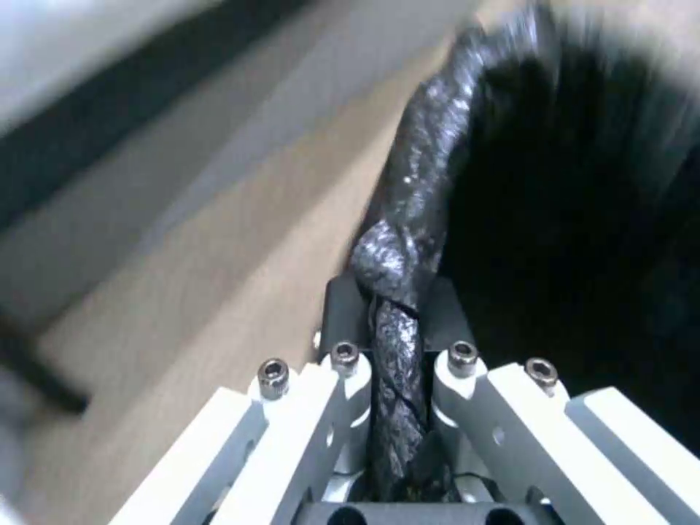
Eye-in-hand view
Question: the point at <299, 55> further than 400 mm from cam
Write 1 for yes and 0 for no.
Answer: 1

Question: distance from camera to the point at <356, 96>?
Answer: Approximately 616 mm.

Question: what's the real distance the point at <135, 399> to the point at <577, 100>
Answer: 427 mm

Question: Would you say the point at <545, 448> lies more than 100 mm from where the camera is? Write 1 for yes and 0 for no.
Answer: 0

Question: From the camera, how far is the point at <577, 100>?
Answer: 151 mm, roughly.

Question: How far away from the viewer does the point at <135, 399> sit?
Answer: Its depth is about 377 mm.

Question: Give me the range from the camera to the point at <401, 244>.
Answer: Close to 109 mm.

Question: Need depth of the point at <543, 187> from the camera.
Answer: Approximately 172 mm.

